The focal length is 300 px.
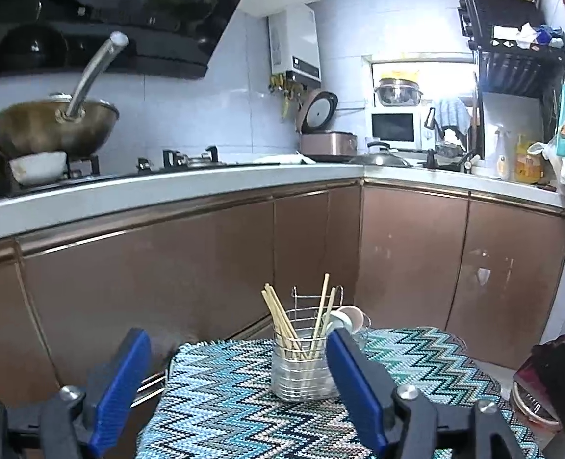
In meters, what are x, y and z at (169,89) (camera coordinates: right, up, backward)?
(-0.422, 0.562, -1.037)

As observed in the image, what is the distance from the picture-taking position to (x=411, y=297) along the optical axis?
3.796ft

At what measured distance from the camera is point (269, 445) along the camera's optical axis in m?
0.33

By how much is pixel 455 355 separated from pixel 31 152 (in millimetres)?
949

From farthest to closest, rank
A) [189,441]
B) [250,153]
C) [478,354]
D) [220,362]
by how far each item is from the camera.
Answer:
1. [250,153]
2. [478,354]
3. [220,362]
4. [189,441]

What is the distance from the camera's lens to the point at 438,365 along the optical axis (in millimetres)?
486

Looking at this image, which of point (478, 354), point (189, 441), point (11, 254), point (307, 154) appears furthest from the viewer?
point (307, 154)

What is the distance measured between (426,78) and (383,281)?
3.971ft

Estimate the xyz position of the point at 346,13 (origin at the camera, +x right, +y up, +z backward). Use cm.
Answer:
(46.7, 138.6, -154.6)

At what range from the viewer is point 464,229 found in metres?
0.99

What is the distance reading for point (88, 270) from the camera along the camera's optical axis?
0.38 meters

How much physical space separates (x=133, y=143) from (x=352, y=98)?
1.30 meters

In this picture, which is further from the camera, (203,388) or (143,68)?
(143,68)

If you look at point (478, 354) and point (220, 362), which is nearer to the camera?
point (220, 362)

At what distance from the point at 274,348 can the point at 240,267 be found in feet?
0.91

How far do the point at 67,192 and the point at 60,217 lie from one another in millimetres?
36

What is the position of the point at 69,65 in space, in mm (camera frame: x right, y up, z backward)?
(-630, 535, -660)

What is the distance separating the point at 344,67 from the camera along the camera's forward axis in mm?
1663

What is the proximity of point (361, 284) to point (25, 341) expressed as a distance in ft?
4.04

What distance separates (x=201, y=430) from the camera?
1.151 feet

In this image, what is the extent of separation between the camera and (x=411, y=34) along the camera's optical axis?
4.578 ft

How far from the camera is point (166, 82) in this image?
1022mm

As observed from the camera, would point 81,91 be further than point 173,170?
No
